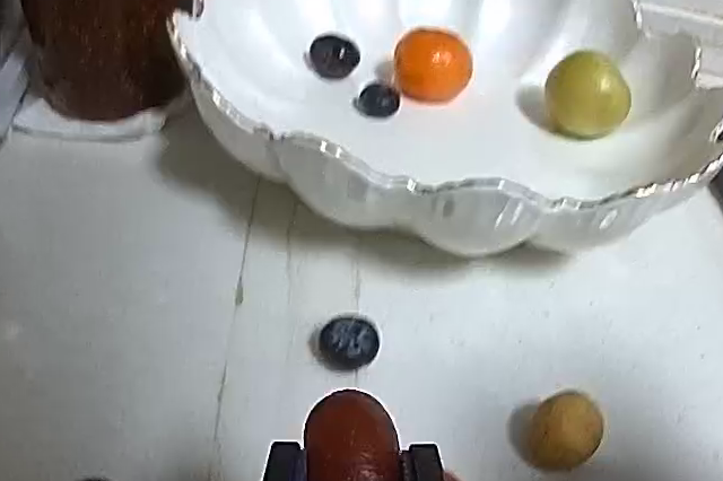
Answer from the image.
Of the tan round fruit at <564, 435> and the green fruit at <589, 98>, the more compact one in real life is the tan round fruit.
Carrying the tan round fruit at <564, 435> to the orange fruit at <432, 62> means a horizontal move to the left in the frame.
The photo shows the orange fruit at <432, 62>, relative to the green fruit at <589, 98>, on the left.
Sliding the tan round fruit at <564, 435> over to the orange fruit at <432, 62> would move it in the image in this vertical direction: up.
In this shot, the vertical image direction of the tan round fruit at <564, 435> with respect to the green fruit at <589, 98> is down.
